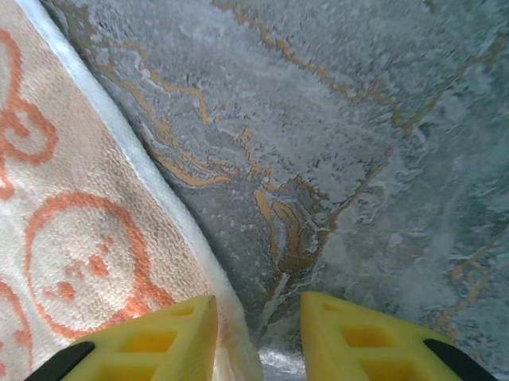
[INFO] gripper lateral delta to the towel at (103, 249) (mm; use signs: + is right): -55
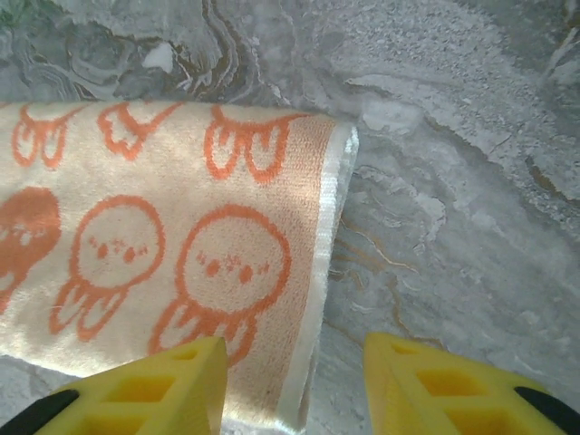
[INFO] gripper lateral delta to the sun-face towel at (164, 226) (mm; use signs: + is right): -56
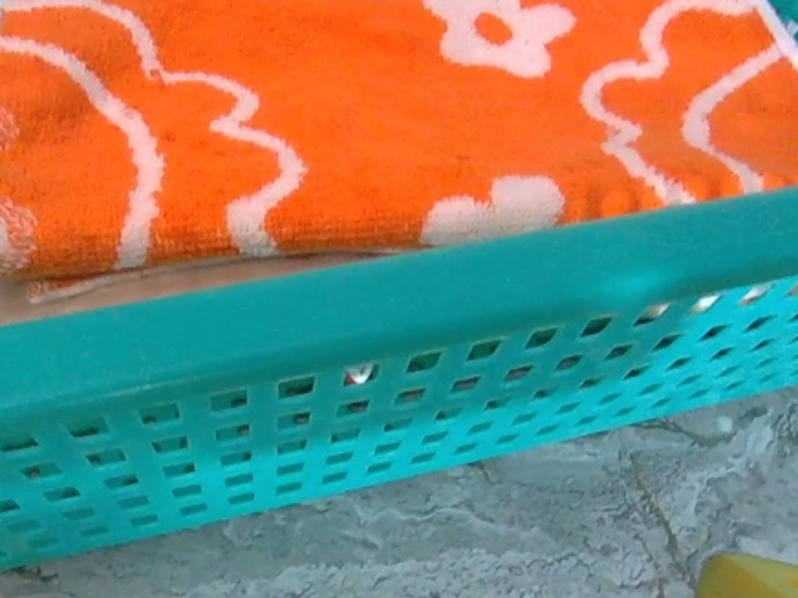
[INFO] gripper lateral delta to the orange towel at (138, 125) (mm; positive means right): -51
